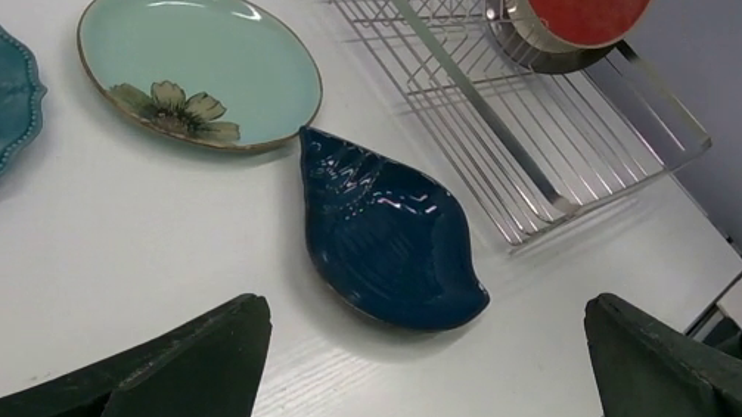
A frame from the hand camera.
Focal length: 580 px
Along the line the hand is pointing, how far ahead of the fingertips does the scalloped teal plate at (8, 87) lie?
9.8 inches

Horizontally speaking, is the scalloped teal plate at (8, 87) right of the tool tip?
No

